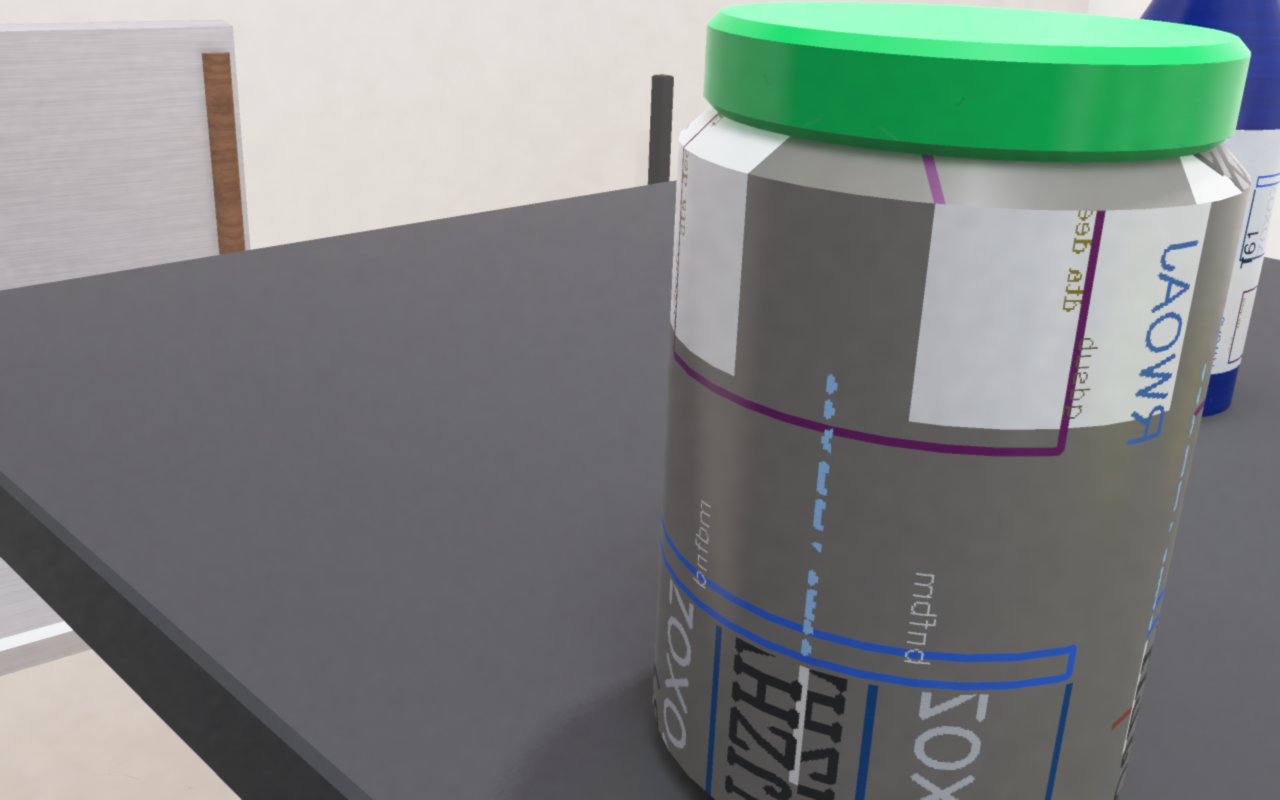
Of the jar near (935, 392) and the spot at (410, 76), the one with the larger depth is the spot at (410, 76).
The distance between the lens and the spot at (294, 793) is 24.0 cm.
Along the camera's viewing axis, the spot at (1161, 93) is 16.3 cm out.
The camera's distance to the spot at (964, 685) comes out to 18.7 cm.
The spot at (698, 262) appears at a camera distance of 19.2 cm.
